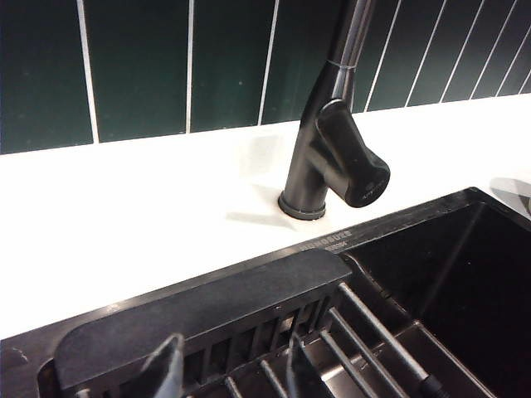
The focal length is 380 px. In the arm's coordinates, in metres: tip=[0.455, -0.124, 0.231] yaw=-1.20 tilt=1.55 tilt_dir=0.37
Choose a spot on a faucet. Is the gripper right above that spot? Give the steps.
Faucet: at (321, 167)
Where the gripper would land: below the picture
Error right in the picture ≈ 0.050 m
Error up in the picture ≈ 0.218 m
Picture right, in the arm's axes = (cos(yaw), sin(yaw)) = (cos(-1.20), sin(-1.20)) = (0.362, -0.932)
Picture up, in the arm's axes = (-sin(yaw), cos(yaw)) = (0.932, 0.362)
Move = error right · picture right + error up · picture up = 0.050 · (0.362, -0.932) + 0.218 · (0.932, 0.362) = (0.221, 0.032) m
Goal = tip + move = (0.455, -0.124) + (0.221, 0.032) = (0.676, -0.092) m
Length of the move = √(0.221² + 0.032²) = 0.223 m
Lined up (within 0.02 m)? 0.223 ≥ 0.02, so no
